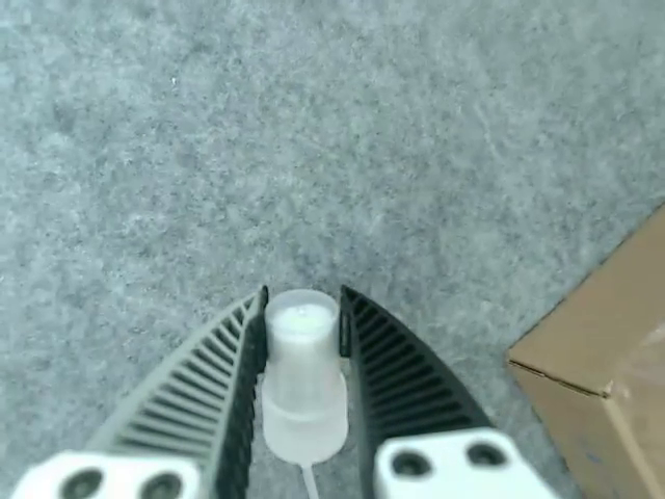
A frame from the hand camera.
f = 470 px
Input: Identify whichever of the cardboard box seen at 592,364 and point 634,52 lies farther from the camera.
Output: Point 634,52
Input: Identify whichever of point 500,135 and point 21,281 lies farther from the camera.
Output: Point 500,135
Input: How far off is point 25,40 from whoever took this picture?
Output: 7.1 inches
